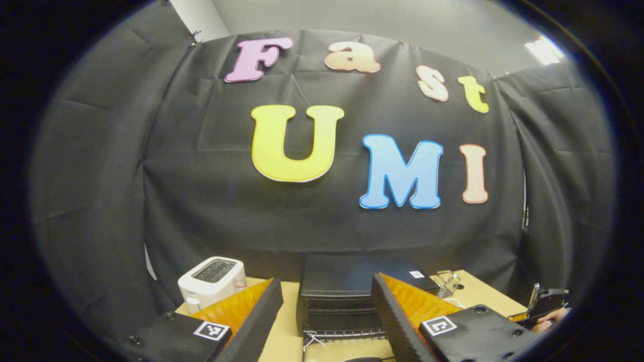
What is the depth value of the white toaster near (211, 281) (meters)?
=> Maybe 0.392m.
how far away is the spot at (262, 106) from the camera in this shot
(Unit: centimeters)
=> Looks like 72.4cm.
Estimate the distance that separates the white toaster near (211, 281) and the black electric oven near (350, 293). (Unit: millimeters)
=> 353mm
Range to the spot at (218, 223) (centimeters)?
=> Looks like 68.3cm.
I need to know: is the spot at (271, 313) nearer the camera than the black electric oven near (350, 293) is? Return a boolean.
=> true
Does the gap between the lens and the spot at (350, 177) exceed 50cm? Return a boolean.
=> true
